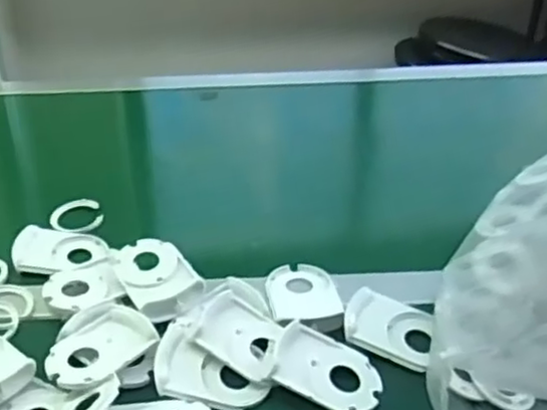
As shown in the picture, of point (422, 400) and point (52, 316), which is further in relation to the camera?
point (52, 316)

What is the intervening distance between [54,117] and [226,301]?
188.5cm

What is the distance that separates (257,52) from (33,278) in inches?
75.62

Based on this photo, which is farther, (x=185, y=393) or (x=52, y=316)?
(x=52, y=316)

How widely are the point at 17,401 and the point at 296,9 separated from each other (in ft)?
6.708

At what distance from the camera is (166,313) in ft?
1.831

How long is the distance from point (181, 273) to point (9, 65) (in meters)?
1.507

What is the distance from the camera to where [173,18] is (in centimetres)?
230.0

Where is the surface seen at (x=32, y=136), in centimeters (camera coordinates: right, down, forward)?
(-82.7, -23.6, 223.9)

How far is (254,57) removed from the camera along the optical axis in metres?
2.428

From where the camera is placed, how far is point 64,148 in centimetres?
227.3

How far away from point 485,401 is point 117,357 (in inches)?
10.36

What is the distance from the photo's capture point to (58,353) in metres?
0.499

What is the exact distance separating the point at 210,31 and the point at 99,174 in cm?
64.2

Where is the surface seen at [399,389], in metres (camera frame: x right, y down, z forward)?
(0.089, 0.131, 0.504)

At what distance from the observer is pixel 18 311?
1.847 ft

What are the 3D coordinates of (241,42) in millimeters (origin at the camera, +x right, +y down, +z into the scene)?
(-119, -586, 2398)

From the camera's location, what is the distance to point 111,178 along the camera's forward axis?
2324 mm

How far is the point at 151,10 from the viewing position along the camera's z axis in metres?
2.267

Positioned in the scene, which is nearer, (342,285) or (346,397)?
(346,397)

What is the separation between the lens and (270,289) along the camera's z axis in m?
0.600
